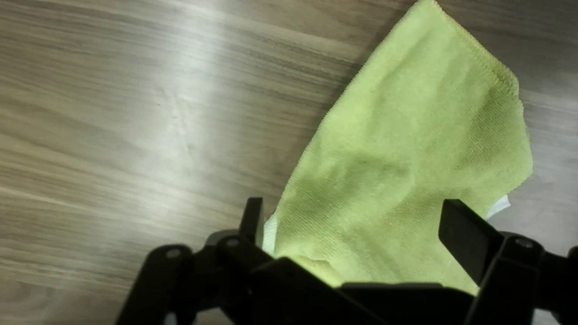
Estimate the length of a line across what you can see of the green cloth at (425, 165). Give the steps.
Actual size ≈ 15.5 cm
Opposite edges: (326, 114), (496, 201)
Apparent size = √((496 - 326)² + (201 - 114)²) = 191 px
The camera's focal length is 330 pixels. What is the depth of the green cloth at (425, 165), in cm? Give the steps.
Depth = focal length × actual size / apparent size = 330 × 15.5 / 191 = 26.8 cm
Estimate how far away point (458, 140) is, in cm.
26.7
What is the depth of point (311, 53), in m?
0.261
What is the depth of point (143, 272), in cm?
9.8
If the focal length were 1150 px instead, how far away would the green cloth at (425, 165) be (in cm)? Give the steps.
Depth = focal length × actual size / apparent size = 1150 × 15.5 / 191 = 93.3 cm
